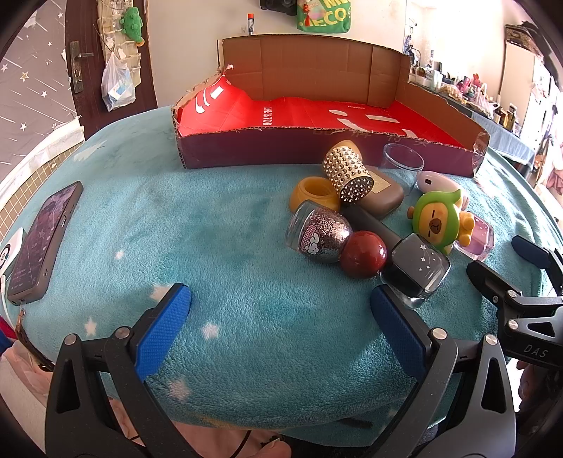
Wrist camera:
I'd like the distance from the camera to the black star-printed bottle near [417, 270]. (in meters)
~0.10 meters.
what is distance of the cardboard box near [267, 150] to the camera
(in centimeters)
~18 centimeters.
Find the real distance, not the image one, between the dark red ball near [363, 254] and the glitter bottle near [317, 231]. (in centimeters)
~3 centimeters.
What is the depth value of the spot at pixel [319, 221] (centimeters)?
~11 centimeters.
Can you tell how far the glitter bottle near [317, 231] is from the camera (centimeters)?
~11 centimeters.
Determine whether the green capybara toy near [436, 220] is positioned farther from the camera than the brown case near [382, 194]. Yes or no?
No.
